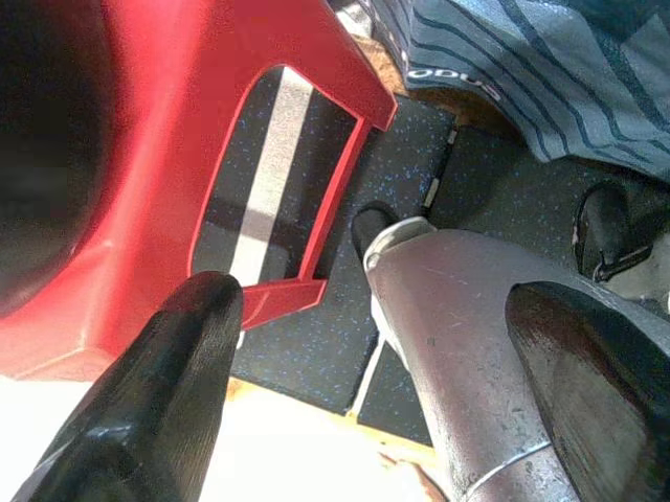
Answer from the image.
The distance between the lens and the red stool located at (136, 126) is 18.9 centimeters.
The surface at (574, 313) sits 7.5 centimeters from the camera.
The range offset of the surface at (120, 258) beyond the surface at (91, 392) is 13.4 centimeters.
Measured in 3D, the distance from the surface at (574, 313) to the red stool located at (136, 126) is 18.6 centimeters.
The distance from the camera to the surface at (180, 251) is 23.6 centimeters.
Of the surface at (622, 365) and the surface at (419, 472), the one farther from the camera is the surface at (419, 472).
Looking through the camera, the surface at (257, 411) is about 72.1 centimeters away.
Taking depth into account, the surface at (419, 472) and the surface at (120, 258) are 67.6 centimeters apart.
